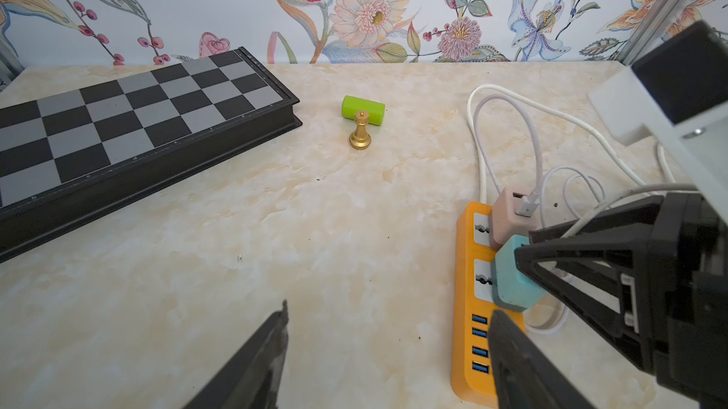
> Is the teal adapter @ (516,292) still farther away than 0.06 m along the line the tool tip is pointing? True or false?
true
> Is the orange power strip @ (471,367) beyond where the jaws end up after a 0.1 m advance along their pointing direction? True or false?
false
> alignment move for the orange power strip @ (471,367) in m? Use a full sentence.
0.059 m to the right and 0.118 m down should do it.
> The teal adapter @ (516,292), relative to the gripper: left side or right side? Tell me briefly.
Right, that's it.
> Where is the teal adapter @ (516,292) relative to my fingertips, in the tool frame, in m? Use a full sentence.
Move the gripper 0.094 m to the right, 0.081 m down and 0.083 m forward.
